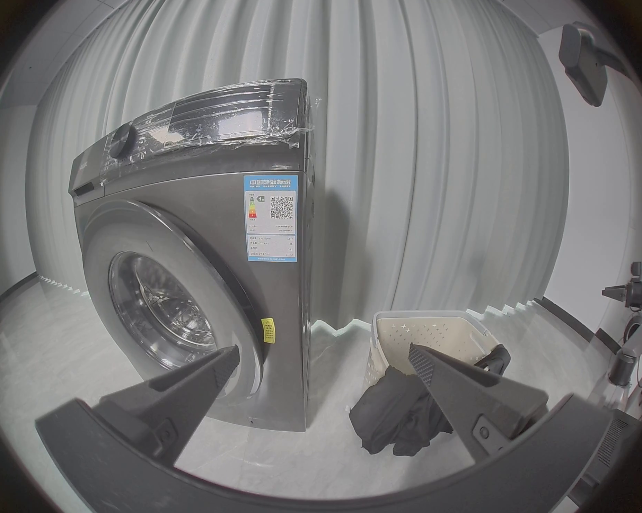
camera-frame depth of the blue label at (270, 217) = 21.7 cm.
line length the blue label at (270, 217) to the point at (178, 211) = 14.0 cm.
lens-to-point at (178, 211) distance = 21.0 cm.
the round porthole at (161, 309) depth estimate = 38.1 cm.
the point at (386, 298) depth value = 88.3 cm.
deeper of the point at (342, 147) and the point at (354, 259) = The point at (354, 259).
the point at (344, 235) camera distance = 76.8 cm.
